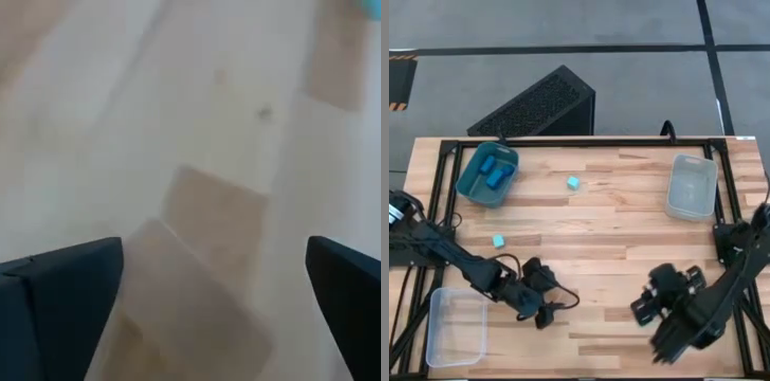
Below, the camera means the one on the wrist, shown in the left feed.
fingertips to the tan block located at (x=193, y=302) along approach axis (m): 0.021
